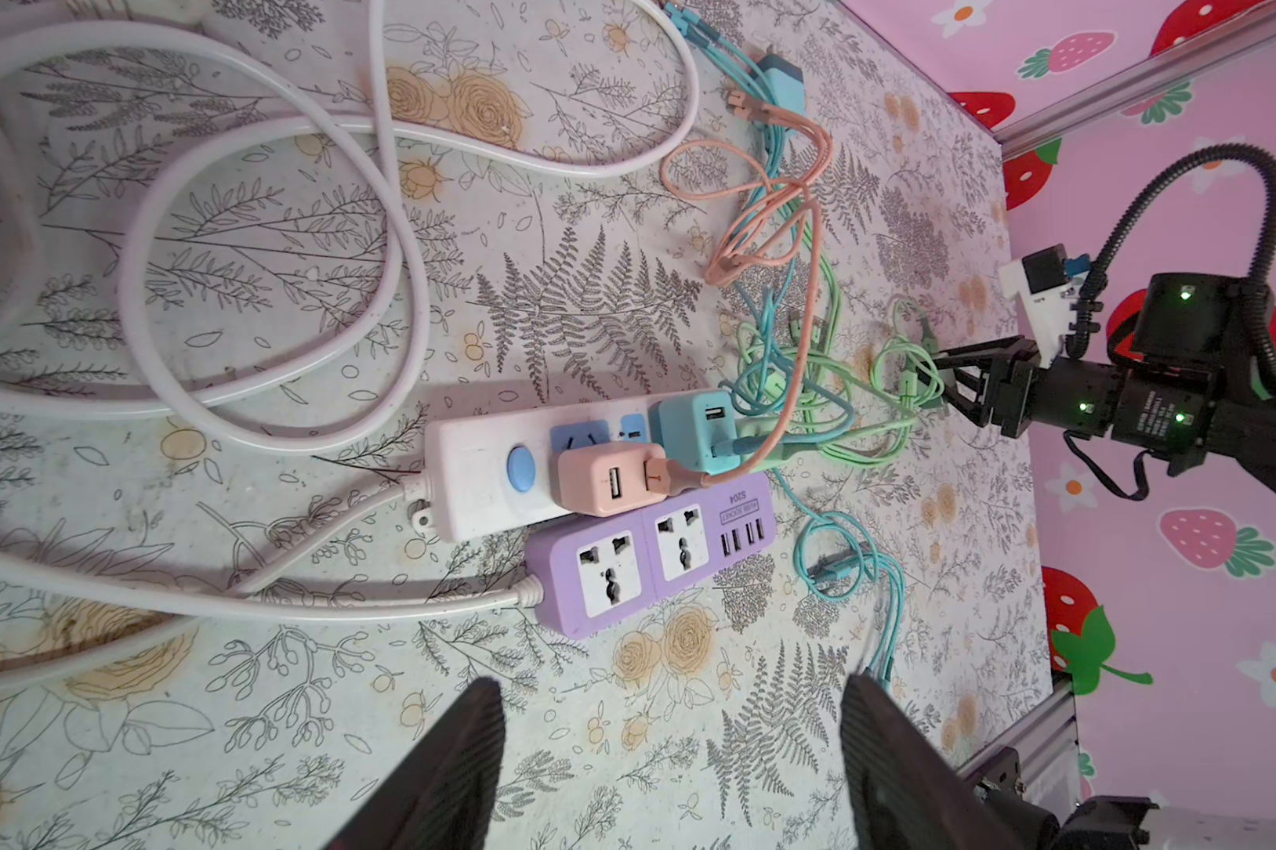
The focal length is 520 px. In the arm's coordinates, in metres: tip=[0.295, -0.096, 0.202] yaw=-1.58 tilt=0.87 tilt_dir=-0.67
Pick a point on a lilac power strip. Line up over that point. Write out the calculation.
Lilac power strip: at (637, 569)
Where the gripper would land: (425, 585)
Error right in the image ≈ 0.100 m
Error up in the image ≈ 0.003 m
Image right, in the arm's axes = (cos(yaw), sin(yaw)) = (cos(-1.58), sin(-1.58)) = (-0.009, -1.000)
Image up, in the arm's axes = (-sin(yaw), cos(yaw)) = (1.000, -0.009)
Move = error right * image right + error up * image up = 0.100 * (-0.009, -1.000) + 0.003 * (1.000, -0.009) = (0.002, -0.100) m
Target = tip + move = (0.295, -0.096) + (0.002, -0.100) = (0.297, -0.196) m
Length of the move = sqrt(0.002^2 + (-0.100)^2) = 0.100 m
Lined up to begin with (within 0.02 m)? 0.100 >= 0.02, so no
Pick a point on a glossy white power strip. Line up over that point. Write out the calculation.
Glossy white power strip: at (476, 479)
Where the gripper would land: (425, 585)
Error right in the image ≈ 0.012 m
Error up in the image ≈ 0.045 m
Image right, in the arm's axes = (cos(yaw), sin(yaw)) = (cos(-1.58), sin(-1.58)) = (-0.009, -1.000)
Image up, in the arm's axes = (-sin(yaw), cos(yaw)) = (1.000, -0.009)
Move = error right * image right + error up * image up = 0.012 * (-0.009, -1.000) + 0.045 * (1.000, -0.009) = (0.045, -0.012) m
Target = tip + move = (0.295, -0.096) + (0.045, -0.012) = (0.340, -0.108) m
Length of the move = sqrt(0.045^2 + (-0.012)^2) = 0.047 m
Lined up to begin with (within 0.02 m)? 0.047 >= 0.02, so no
